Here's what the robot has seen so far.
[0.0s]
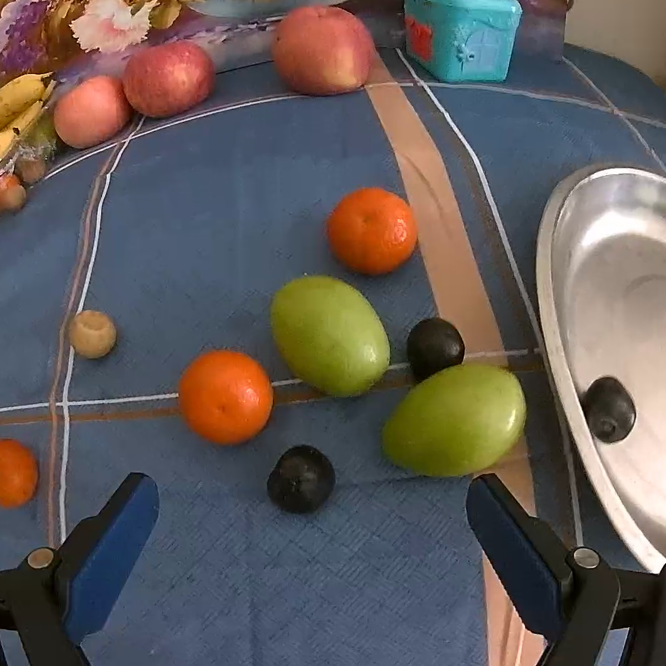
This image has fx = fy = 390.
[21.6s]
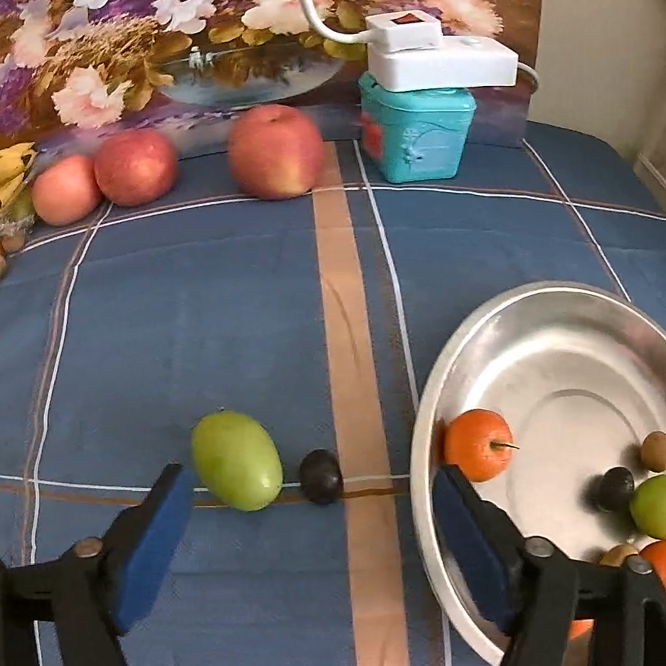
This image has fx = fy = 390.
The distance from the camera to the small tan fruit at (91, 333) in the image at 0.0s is 170 mm.
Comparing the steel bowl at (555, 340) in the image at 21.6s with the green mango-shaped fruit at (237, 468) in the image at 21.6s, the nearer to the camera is the green mango-shaped fruit.
